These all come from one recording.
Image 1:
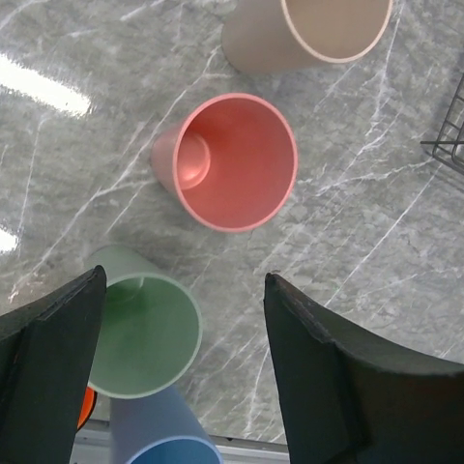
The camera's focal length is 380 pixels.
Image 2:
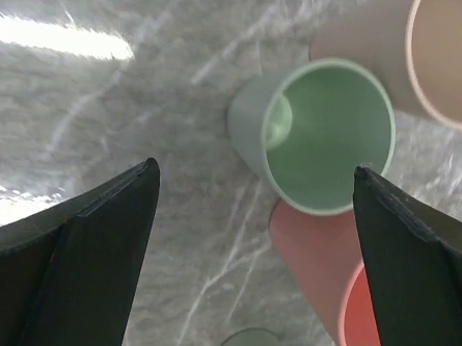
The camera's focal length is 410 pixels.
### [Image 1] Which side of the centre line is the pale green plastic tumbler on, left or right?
left

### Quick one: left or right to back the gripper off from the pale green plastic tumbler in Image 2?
left

